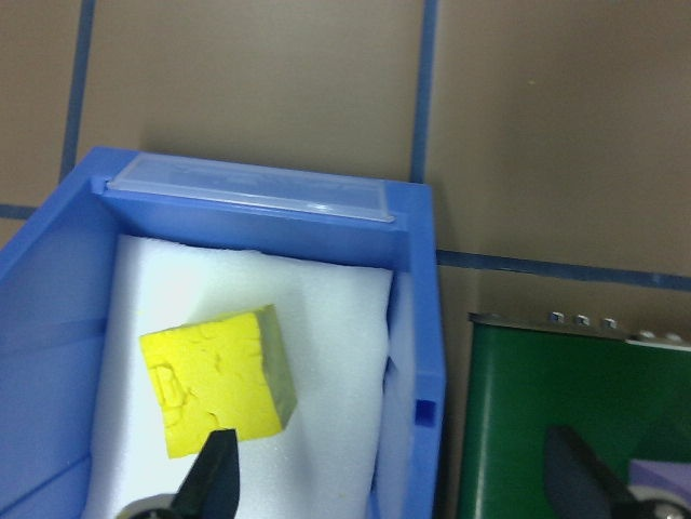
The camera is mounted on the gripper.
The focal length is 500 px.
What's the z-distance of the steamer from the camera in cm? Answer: no steamer in this image
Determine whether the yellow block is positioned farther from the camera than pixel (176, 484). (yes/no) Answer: no
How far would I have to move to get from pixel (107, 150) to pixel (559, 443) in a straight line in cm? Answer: 28.5 cm
